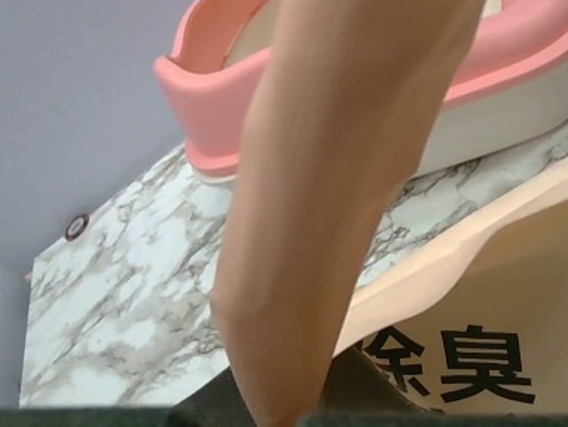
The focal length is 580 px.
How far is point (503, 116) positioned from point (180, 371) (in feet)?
1.088

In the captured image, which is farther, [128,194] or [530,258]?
[128,194]

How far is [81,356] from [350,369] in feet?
1.858

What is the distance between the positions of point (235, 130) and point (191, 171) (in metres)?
0.253

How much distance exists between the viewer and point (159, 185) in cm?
72.1

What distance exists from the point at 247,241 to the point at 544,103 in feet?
1.214

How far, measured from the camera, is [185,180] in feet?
2.269

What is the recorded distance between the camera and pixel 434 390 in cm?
13.1

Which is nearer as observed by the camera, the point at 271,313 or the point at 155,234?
the point at 271,313

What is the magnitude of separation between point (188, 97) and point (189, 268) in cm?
19.5

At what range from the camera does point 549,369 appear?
12.9 centimetres

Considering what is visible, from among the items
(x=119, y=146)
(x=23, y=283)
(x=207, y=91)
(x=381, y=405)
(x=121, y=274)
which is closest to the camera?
(x=381, y=405)

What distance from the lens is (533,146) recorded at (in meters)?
0.420

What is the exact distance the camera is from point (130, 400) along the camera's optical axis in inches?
20.36

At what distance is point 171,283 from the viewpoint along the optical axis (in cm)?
58.5

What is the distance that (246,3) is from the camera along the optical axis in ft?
2.038

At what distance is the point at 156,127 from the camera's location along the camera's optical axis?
2.457 ft

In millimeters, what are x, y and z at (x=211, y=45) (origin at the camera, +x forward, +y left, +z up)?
(572, 68, 161)

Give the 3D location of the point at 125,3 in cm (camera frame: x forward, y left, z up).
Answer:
(65.8, 17.1, 22.8)

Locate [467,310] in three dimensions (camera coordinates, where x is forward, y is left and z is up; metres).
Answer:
(0.126, -0.041, -0.022)

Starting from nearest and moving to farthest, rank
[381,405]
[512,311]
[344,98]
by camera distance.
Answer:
1. [344,98]
2. [381,405]
3. [512,311]

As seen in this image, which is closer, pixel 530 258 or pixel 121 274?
pixel 530 258

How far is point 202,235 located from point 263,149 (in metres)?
0.548
